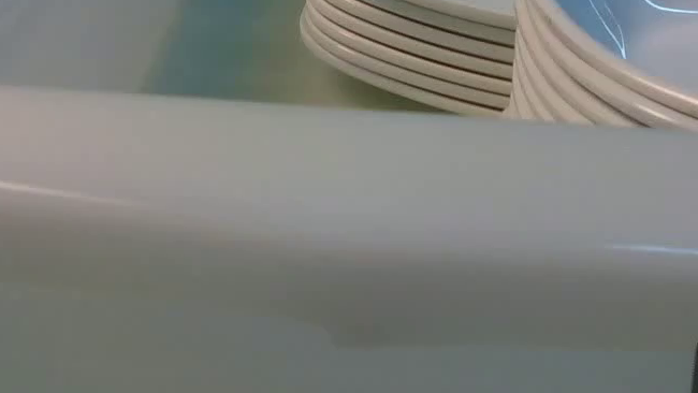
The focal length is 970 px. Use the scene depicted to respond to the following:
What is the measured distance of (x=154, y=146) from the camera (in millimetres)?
133

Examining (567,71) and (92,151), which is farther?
(567,71)

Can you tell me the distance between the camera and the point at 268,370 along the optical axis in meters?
0.172

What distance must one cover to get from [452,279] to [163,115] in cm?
4.8

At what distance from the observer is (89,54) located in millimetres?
352

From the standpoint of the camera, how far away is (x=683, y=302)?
0.390 ft

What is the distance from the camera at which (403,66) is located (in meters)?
0.355

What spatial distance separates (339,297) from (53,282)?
0.126 ft

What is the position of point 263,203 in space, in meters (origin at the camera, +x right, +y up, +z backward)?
(-0.011, -0.001, -0.125)

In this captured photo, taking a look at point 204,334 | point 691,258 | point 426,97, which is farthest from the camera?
point 426,97

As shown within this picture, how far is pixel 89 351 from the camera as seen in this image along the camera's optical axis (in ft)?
0.581

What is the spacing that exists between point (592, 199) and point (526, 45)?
11.3 cm

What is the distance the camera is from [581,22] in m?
0.255

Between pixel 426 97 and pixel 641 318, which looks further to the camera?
pixel 426 97

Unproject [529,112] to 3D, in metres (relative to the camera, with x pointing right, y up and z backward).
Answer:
(0.044, 0.020, -0.231)

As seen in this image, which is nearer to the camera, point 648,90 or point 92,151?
point 92,151

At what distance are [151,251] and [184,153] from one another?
0.047ft

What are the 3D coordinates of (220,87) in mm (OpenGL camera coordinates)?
(-54, 46, -412)

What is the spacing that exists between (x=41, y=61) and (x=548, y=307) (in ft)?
0.768

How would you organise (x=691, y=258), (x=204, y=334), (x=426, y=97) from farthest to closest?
(x=426, y=97) > (x=204, y=334) > (x=691, y=258)

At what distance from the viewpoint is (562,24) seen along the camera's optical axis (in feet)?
0.708

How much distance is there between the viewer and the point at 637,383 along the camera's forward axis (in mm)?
157
